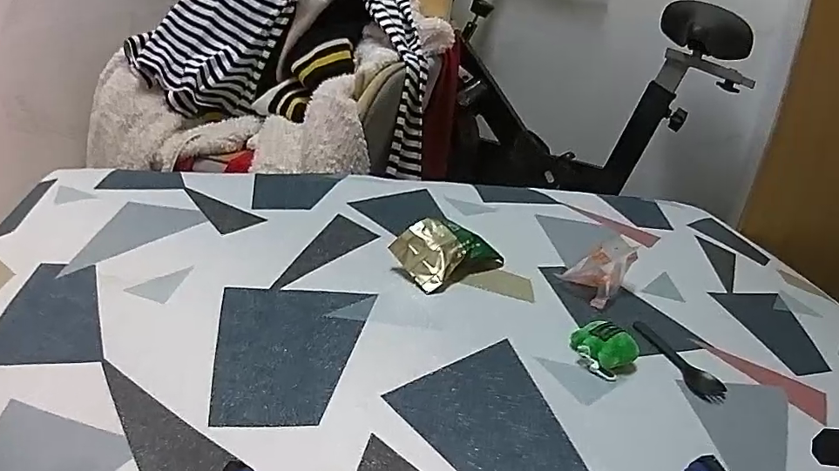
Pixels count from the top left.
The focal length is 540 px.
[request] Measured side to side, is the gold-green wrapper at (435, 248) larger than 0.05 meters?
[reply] Yes
